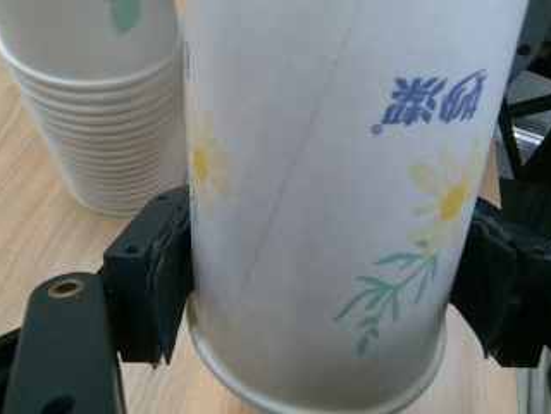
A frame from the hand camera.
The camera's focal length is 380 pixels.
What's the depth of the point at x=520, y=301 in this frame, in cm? 7.2cm.
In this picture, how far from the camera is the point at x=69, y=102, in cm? 14.6cm.
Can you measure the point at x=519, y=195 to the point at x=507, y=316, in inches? 10.1in.
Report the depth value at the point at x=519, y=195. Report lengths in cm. 28.6cm.
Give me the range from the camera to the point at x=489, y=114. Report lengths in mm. 60mm.
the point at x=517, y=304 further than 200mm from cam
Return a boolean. False
